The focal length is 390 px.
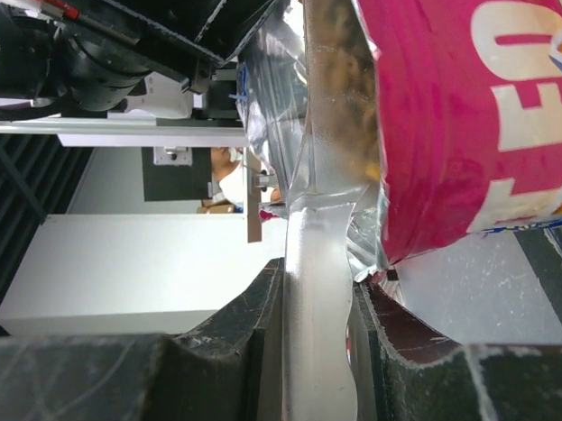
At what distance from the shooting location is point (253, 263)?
2.97 m

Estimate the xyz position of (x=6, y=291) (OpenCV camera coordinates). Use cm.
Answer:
(-184.2, 55.0, 281.8)

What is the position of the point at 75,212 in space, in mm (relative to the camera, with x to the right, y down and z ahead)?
(-1717, 17, 3469)

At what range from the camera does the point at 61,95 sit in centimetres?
29.0

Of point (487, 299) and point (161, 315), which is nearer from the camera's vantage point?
point (487, 299)

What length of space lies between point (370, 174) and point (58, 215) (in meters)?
3.58

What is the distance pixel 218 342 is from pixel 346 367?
0.182 ft

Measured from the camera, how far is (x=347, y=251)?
0.13m

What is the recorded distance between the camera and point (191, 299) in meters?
2.78

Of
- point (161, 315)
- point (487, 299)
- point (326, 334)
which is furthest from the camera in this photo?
point (161, 315)

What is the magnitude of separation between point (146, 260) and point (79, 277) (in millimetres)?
449

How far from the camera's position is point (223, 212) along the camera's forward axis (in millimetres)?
3404

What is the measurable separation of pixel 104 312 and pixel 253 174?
6.120 feet

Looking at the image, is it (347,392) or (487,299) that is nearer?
(347,392)

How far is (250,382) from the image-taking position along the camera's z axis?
2.44 inches

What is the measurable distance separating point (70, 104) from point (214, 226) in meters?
2.92

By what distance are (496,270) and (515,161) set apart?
0.41 m

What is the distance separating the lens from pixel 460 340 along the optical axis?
0.59 meters

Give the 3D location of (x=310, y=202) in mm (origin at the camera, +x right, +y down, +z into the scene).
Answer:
(10, -3, 129)

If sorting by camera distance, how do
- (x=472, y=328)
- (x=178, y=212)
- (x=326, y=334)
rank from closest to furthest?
(x=326, y=334)
(x=472, y=328)
(x=178, y=212)

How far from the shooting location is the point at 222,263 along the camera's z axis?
9.745ft

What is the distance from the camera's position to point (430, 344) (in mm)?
68

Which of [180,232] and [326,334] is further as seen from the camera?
[180,232]
